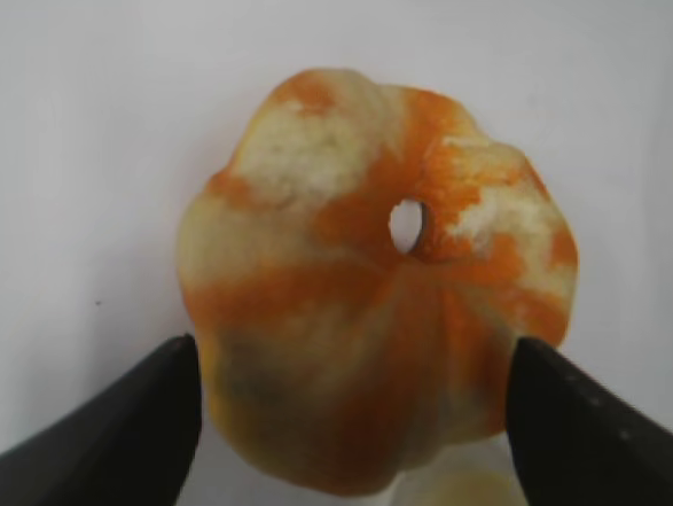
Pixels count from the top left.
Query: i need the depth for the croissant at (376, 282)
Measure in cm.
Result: 11.2
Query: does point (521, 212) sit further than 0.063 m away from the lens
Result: Yes.
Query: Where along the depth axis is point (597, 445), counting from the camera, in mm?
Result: 83
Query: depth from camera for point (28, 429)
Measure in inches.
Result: 4.9
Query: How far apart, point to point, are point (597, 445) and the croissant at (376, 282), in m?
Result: 0.047
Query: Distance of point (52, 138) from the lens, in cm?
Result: 11.9
